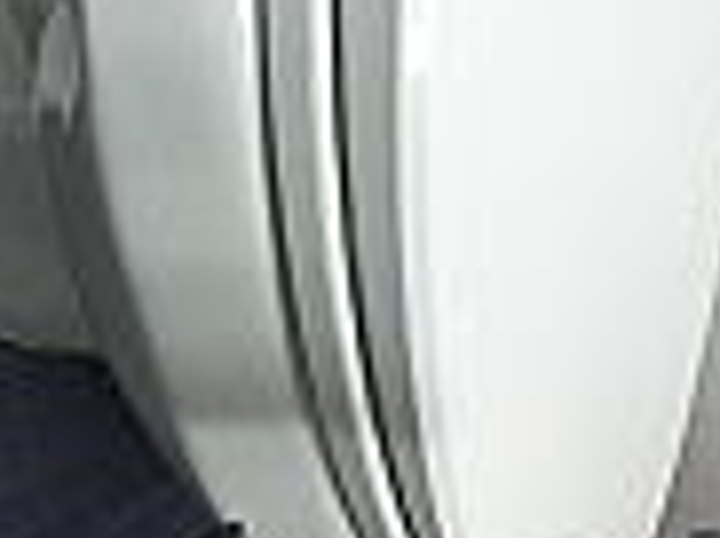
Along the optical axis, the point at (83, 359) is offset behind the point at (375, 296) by 449 mm.
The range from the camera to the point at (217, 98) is 176 mm.
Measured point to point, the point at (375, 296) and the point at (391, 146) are 38 mm apart.
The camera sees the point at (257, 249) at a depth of 186 mm.
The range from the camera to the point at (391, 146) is 173 mm.
